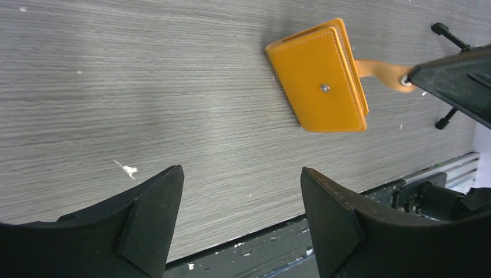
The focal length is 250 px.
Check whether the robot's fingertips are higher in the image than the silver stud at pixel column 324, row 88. No.
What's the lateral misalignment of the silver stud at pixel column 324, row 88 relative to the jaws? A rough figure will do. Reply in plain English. The side-to-side move that centers the gripper on the silver stud at pixel column 324, row 88 is 8 cm to the right.
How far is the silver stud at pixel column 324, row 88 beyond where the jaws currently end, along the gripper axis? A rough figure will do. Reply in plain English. Projected onto the approach axis, the distance from the fingertips to the silver stud at pixel column 324, row 88 comes to 11 cm.
